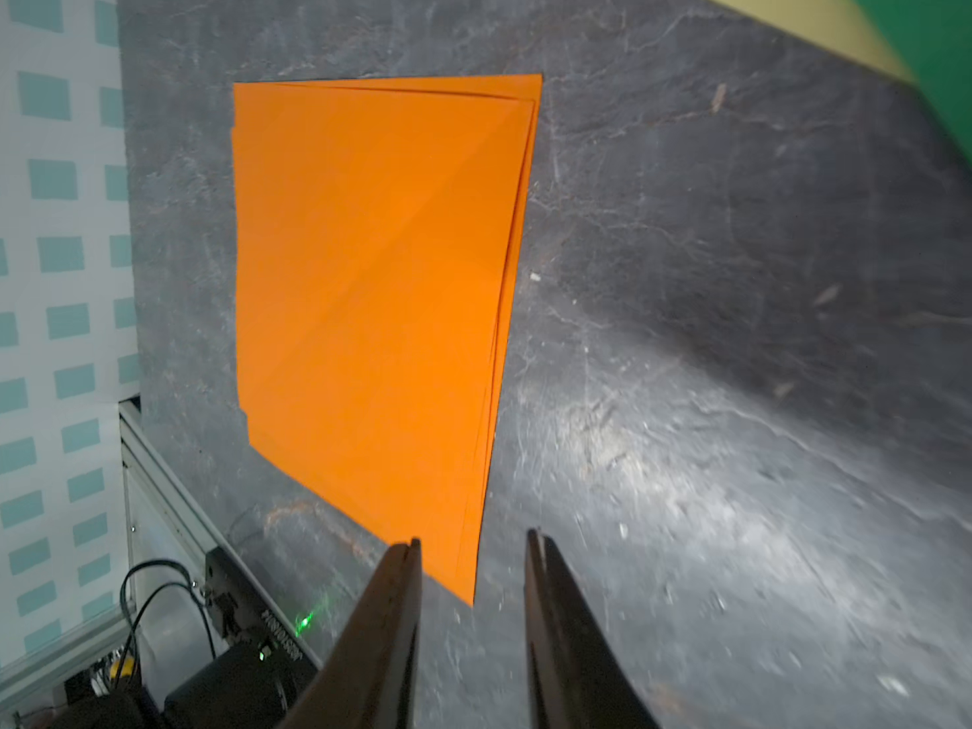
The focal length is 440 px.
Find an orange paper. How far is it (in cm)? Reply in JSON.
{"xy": [380, 169], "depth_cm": 19.2}
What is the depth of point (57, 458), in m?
0.446
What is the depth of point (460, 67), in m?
0.161
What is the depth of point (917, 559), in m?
0.108
